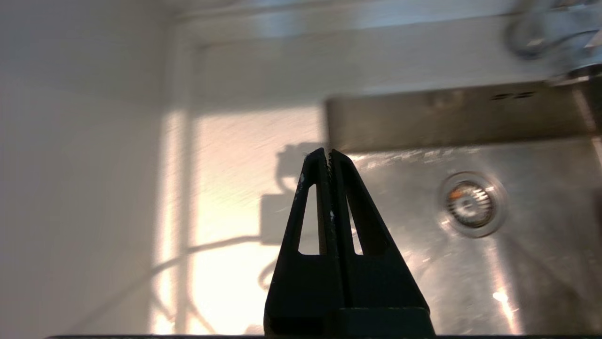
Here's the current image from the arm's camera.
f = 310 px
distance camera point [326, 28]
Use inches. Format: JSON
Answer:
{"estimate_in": 16.2}
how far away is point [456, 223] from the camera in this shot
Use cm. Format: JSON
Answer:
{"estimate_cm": 53.6}
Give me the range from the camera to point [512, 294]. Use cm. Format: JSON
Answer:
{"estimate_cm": 49.8}
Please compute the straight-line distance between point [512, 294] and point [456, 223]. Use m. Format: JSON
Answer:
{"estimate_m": 0.138}
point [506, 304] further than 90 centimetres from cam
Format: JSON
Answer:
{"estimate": false}
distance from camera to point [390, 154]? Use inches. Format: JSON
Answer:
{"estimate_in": 22.3}
